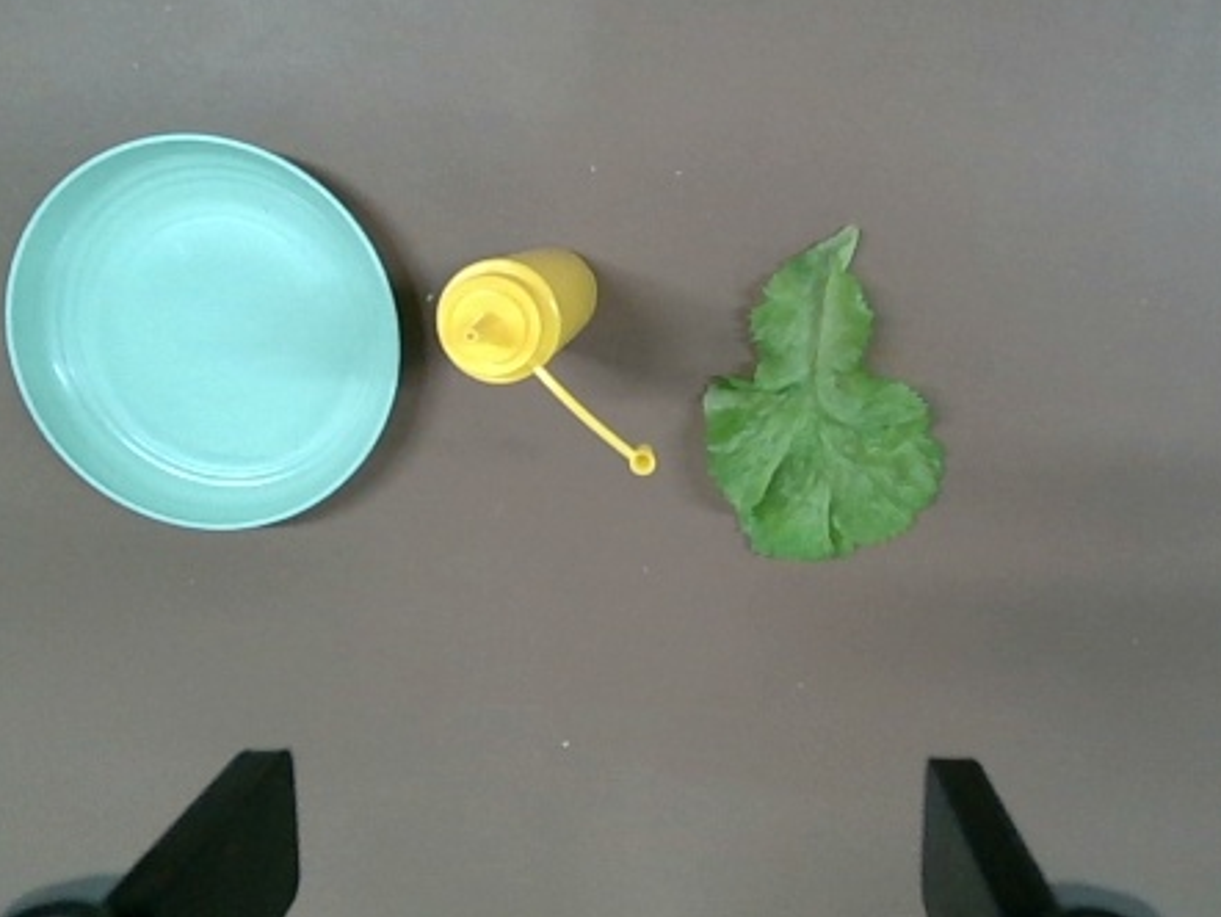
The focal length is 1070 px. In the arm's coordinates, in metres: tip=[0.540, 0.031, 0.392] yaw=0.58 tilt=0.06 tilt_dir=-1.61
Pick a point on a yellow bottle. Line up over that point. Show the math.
Yellow bottle: pixel (509, 310)
Where the gripper would land: (687, 384)
Error right in the image ≈ -0.062 m
Error up in the image ≈ 0.051 m
Image right, in the arm's axes = (cos(yaw), sin(yaw)) = (cos(0.58), sin(0.58)) = (0.836, 0.548)
Image up, in the arm's axes = (-sin(yaw), cos(yaw)) = (-0.548, 0.836)
Move = error right × image right + error up × image up = -0.062 × (0.836, 0.548) + 0.051 × (-0.548, 0.836) = (-0.080, 0.009) m
New position = tip + move = (0.540, 0.031) + (-0.080, 0.009) = (0.460, 0.040) m
Length of the move = √((-0.080)² + 0.009²) = 0.081 m
Lined up already (within 0.02 m)? 0.081 ≥ 0.02, so no
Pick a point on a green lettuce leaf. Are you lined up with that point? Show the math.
Green lettuce leaf: pixel (824, 448)
Where the gripper would land: (687, 384)
Error right in the image ≈ 0.070 m
Error up in the image ≈ -0.032 m
Image right, in the arm's axes = (cos(yaw), sin(yaw)) = (cos(0.58), sin(0.58)) = (0.836, 0.548)
Image up, in the arm's axes = (-sin(yaw), cos(yaw)) = (-0.548, 0.836)
Move = error right × image right + error up × image up = 0.070 × (0.836, 0.548) + (-0.032) × (-0.548, 0.836) = (0.076, 0.012) m
New position = tip + move = (0.540, 0.031) + (0.076, 0.012) = (0.616, 0.043) m
Length of the move = √(0.076² + 0.012²) = 0.077 m
Lined up (within 0.02 m)? 0.077 ≥ 0.02, so no
